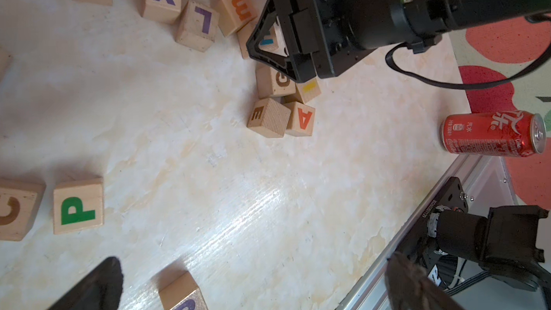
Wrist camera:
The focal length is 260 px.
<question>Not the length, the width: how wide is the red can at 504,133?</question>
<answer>Approx. 0.060 m.</answer>
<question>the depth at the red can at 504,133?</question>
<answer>Approx. 0.381 m.</answer>
